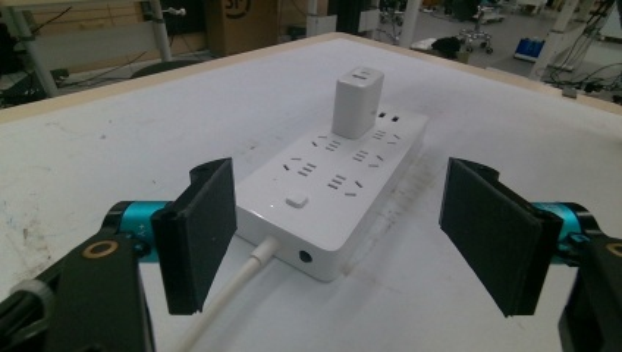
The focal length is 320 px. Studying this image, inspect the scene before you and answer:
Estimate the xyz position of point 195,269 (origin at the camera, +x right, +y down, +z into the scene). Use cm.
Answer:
(-2.9, 2.3, 7.9)

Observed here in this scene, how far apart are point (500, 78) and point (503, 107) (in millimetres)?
137

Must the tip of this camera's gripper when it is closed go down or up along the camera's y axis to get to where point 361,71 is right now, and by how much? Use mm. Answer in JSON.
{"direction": "up", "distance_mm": 94}

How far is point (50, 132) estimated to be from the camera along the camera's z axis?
12.53 inches

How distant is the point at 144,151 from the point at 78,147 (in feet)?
0.21

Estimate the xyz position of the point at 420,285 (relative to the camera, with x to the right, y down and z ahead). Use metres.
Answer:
(0.069, 0.069, 0.201)

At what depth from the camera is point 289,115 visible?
1.237 feet

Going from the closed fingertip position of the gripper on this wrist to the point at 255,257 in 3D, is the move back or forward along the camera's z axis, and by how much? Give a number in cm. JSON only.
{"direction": "forward", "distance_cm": 7.8}

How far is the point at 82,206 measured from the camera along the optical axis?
0.24m

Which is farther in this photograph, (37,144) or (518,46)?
(518,46)

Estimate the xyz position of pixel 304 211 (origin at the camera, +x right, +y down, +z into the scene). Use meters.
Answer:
(-0.004, 0.023, 0.205)

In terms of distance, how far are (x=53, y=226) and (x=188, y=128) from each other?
0.15 meters

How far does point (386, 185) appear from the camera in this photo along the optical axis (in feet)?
0.79

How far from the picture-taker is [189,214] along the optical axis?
7.6 cm

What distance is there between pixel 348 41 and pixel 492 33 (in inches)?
148.49

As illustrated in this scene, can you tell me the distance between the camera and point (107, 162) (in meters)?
0.28

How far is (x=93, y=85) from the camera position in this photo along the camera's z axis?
1.93 metres

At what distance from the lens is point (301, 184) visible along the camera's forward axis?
227 mm

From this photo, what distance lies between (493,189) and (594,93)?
3.30 meters

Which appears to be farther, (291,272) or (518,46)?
(518,46)

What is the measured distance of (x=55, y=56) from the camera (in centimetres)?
145.2

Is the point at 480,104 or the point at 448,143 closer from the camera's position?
the point at 448,143

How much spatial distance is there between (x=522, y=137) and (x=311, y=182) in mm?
290

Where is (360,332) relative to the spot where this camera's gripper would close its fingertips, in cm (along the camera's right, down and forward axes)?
(1.7, 8.4, 6.3)

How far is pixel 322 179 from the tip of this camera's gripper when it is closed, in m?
0.12

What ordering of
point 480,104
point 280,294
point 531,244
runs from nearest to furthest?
point 531,244
point 280,294
point 480,104

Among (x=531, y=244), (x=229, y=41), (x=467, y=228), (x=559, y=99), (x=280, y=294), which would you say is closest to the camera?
(x=531, y=244)
